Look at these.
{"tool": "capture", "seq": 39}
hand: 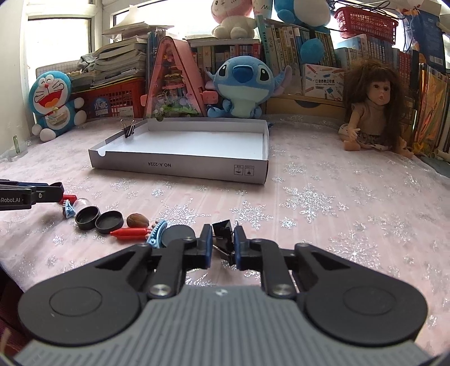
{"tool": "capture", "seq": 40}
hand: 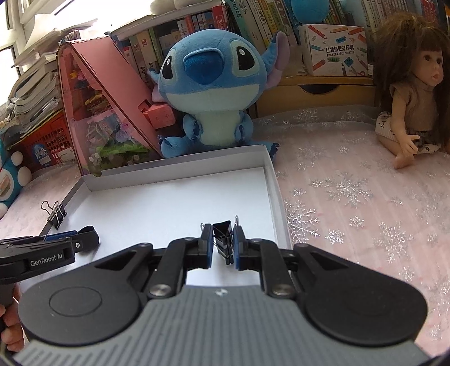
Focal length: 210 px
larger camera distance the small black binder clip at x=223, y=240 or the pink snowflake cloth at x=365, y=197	The pink snowflake cloth
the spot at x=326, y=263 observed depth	2.8 inches
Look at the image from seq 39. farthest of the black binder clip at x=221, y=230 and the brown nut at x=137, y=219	The brown nut
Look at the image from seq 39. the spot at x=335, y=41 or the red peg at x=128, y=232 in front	The red peg at x=128, y=232
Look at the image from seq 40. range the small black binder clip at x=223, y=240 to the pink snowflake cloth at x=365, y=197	6.7 inches
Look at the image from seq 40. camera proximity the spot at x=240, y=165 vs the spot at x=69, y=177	The spot at x=240, y=165
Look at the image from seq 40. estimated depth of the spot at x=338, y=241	6.5 inches
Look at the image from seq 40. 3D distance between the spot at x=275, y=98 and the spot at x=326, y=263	12.4 inches
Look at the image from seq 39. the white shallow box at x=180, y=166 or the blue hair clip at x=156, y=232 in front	The blue hair clip
